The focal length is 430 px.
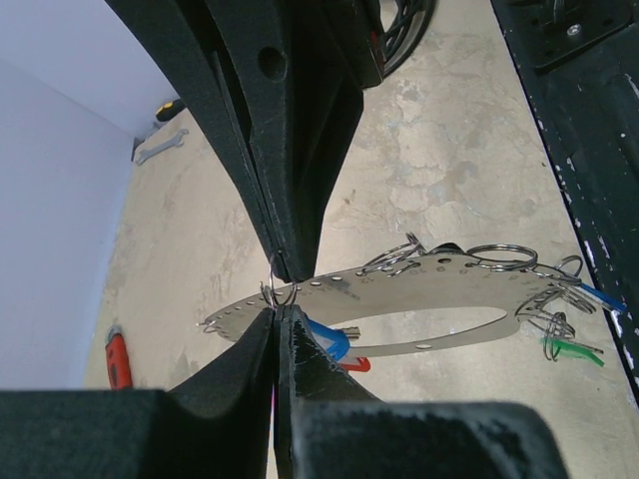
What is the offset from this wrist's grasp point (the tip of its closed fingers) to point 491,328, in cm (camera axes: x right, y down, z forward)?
(13.0, 3.5, 14.6)

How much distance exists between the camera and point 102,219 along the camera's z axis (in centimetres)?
82.3

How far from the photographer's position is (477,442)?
3.3 centimetres

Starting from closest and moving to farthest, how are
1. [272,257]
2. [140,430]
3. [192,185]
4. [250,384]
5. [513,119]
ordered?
[140,430] → [250,384] → [272,257] → [513,119] → [192,185]

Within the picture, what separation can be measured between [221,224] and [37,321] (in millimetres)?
371

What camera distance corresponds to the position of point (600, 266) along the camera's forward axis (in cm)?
27.7

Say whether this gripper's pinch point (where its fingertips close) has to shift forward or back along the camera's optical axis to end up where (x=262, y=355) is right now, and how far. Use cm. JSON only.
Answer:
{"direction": "back", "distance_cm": 4.3}

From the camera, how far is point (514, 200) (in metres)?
0.33

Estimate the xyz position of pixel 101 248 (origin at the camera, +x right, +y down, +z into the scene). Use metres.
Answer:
(-0.417, 0.018, 0.801)

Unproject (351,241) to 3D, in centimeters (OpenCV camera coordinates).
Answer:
(3.1, 0.2, 41.8)

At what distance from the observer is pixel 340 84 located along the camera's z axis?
161mm

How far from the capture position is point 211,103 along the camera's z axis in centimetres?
13.0

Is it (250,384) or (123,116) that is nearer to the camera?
(250,384)

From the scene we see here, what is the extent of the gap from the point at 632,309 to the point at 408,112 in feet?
0.87

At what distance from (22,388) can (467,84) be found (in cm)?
73.0

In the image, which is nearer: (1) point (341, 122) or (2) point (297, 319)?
(2) point (297, 319)

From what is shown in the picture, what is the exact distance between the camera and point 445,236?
35.8 centimetres

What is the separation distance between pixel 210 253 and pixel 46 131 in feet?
1.60

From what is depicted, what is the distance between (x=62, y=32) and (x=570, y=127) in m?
0.80

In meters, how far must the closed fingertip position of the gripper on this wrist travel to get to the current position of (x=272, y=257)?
0.02

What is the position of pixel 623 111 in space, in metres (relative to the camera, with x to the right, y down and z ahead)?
(0.210, -0.089, 0.302)

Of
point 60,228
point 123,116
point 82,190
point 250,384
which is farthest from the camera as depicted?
point 123,116

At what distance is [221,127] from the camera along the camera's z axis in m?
0.14

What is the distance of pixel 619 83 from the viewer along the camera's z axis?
31.0 cm

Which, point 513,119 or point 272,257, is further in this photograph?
point 513,119

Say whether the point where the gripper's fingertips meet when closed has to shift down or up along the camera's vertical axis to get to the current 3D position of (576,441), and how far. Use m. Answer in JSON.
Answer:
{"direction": "down", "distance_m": 0.092}

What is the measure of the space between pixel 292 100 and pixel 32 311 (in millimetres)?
729
